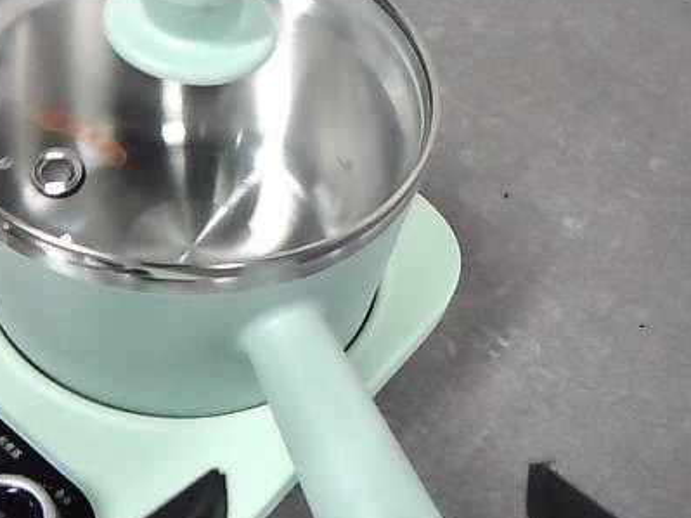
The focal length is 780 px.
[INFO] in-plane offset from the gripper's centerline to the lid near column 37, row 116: Left by 10.5 centimetres; up by 3.9 centimetres
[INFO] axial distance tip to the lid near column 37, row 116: 14.3 centimetres
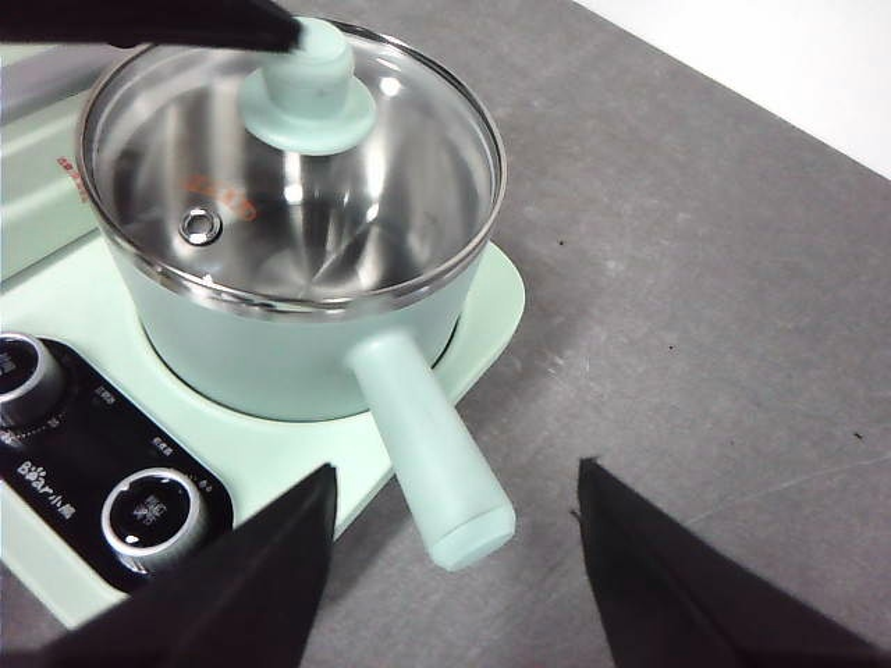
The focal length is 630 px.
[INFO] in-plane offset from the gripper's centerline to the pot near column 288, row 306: Left by 5.5 centimetres; up by 0.7 centimetres
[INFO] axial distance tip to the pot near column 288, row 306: 8.7 centimetres
